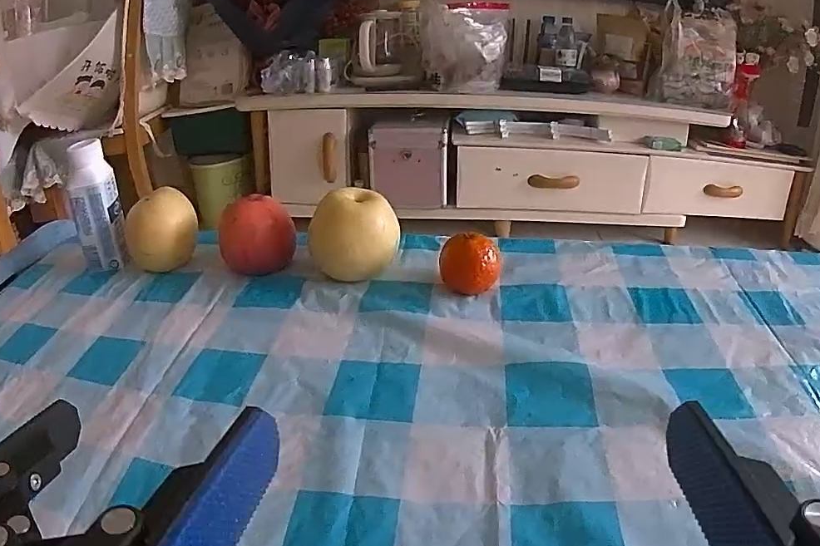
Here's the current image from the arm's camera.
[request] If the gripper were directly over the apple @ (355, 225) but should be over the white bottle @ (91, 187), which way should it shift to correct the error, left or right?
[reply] left
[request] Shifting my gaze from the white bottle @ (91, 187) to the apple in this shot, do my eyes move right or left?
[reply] right
